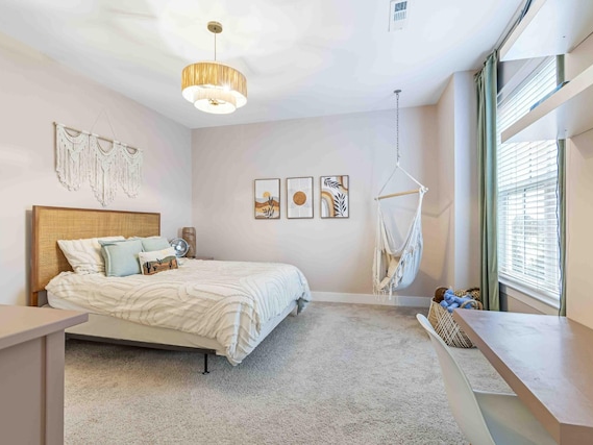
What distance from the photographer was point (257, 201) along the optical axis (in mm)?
4433

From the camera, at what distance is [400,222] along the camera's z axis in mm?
3918

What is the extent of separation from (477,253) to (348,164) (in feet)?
6.36

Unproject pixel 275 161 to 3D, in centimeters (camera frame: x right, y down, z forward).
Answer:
(-30, -90, 436)

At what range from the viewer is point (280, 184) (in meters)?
4.34

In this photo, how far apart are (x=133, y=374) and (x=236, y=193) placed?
9.36 ft

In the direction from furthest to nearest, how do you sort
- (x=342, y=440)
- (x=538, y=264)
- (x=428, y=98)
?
(x=428, y=98), (x=538, y=264), (x=342, y=440)

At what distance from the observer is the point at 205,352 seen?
2.11 m

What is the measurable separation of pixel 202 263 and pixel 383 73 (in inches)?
112

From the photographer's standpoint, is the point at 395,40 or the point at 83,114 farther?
the point at 83,114

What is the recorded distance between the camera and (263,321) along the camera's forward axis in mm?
2210

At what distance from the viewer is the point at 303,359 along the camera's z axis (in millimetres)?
2378

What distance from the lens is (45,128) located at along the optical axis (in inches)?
105

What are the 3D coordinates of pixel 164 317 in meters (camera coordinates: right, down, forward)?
(-0.95, 0.68, 2.14)

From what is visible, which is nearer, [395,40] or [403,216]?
[395,40]

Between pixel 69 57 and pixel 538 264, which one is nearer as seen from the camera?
pixel 538 264

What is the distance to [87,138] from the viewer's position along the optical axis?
9.90ft

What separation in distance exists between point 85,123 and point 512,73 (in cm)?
393

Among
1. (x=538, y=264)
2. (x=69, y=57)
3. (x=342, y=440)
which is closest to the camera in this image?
(x=342, y=440)

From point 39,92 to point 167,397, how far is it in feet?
9.08

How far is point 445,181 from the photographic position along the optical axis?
11.2 ft

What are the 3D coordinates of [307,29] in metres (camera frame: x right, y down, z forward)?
(0.09, -1.48, 2.28)

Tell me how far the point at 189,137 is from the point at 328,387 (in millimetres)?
4132
